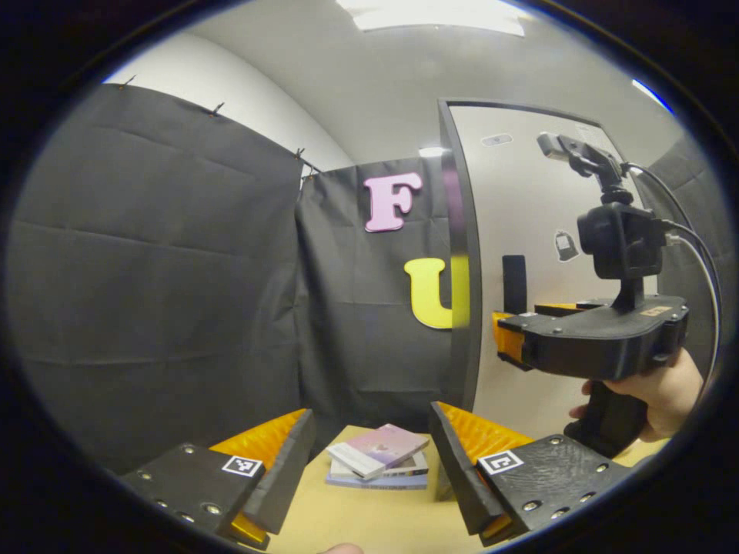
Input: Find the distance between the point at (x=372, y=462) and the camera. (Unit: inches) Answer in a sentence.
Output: In camera coordinates, the point at (x=372, y=462) has a depth of 15.6 in.
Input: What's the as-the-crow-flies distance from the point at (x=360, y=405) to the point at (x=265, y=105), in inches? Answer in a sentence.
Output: The vector from the point at (x=360, y=405) to the point at (x=265, y=105) has a length of 74.0 in.
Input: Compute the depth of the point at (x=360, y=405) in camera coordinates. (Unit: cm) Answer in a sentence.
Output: In camera coordinates, the point at (x=360, y=405) has a depth of 85.4 cm.
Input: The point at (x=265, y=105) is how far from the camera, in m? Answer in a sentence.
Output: The distance between the lens and the point at (x=265, y=105) is 1.049 m.
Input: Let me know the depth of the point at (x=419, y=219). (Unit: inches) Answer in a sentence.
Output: The z-distance from the camera to the point at (x=419, y=219) is 38.6 in.
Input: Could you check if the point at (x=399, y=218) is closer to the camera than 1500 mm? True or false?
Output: True
